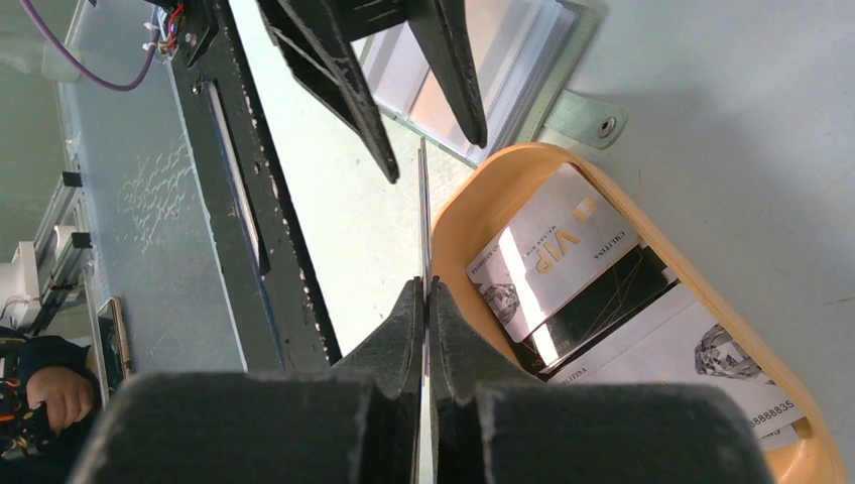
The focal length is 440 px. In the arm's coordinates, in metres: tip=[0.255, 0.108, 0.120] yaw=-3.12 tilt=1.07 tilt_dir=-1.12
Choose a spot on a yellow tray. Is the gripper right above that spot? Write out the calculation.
Yellow tray: at (517, 168)
Going straight down, the gripper lands at: (539, 278)
Gap right in the picture ≈ -0.008 m
Gap up in the picture ≈ 0.057 m
Picture right, in the arm's axes = (cos(yaw), sin(yaw)) = (cos(-3.12), sin(-3.12)) = (-1.000, -0.022)
Picture up, in the arm's axes = (-sin(yaw), cos(yaw)) = (0.022, -1.000)
Move = gap right × picture right + gap up × picture up = -0.008 × (-1.000, -0.022) + 0.057 × (0.022, -1.000) = (0.009, -0.057) m
Goal = tip + move = (0.255, 0.108) + (0.009, -0.057) = (0.264, 0.051) m
Distance to move = √(0.009² + (-0.057)²) = 0.058 m
Lined up (within 0.02 m)? 0.058 ≥ 0.02, so no
